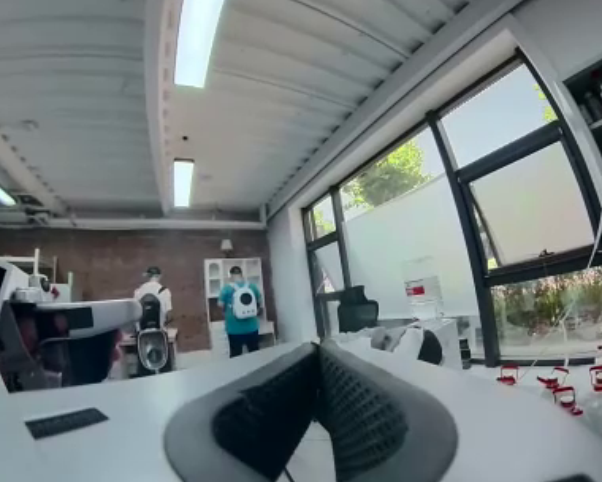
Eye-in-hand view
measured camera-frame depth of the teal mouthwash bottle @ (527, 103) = can't see any teal mouthwash bottle
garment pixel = (414, 340)
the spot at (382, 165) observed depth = 9.1 ft
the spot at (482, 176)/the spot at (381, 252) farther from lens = the spot at (381, 252)
